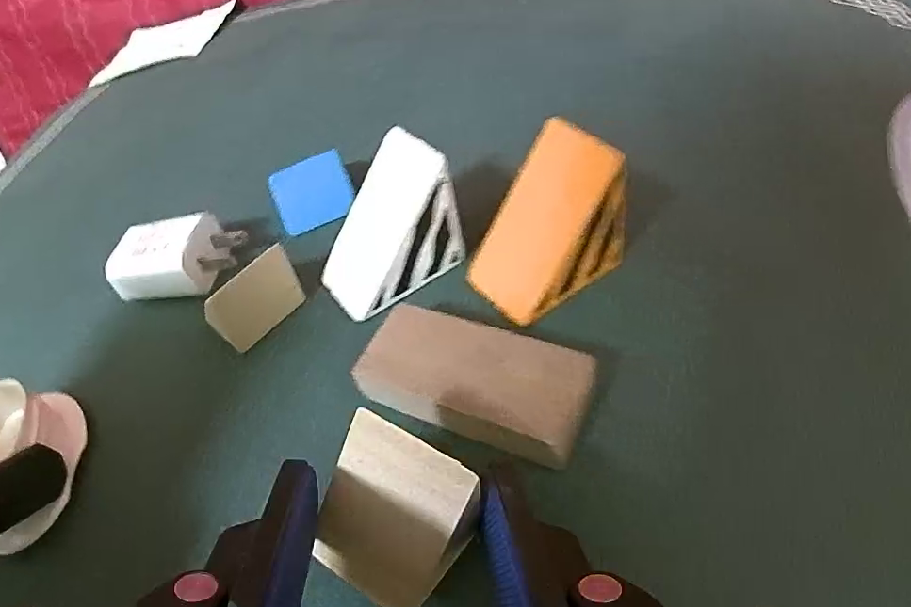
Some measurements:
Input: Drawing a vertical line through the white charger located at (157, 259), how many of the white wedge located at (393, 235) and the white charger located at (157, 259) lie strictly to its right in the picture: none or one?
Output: One
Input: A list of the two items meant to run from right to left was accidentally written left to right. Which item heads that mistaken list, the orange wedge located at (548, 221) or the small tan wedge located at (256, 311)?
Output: The small tan wedge
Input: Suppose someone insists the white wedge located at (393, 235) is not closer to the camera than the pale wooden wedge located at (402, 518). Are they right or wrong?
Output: Right
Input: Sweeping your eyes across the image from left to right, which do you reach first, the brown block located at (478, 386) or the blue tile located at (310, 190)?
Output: The blue tile
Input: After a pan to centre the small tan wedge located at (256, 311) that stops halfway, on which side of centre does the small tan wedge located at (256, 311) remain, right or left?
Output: Left
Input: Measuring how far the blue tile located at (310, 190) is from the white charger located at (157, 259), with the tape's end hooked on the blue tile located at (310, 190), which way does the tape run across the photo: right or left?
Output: Left
